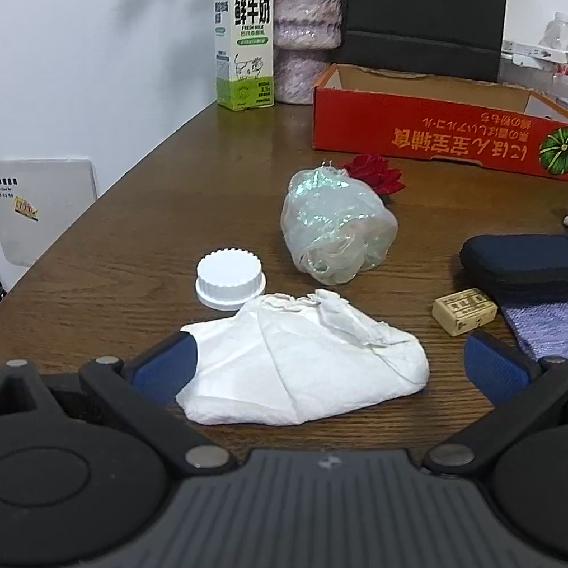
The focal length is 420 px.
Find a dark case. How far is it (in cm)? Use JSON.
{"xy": [517, 269], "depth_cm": 21.7}
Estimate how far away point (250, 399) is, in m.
0.163
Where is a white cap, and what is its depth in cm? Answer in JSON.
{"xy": [228, 277], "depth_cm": 22.6}
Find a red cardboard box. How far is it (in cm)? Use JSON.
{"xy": [375, 112], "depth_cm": 42.9}
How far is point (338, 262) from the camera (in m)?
0.233
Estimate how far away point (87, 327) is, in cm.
20.2
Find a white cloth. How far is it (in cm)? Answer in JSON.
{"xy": [291, 360], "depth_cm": 18.3}
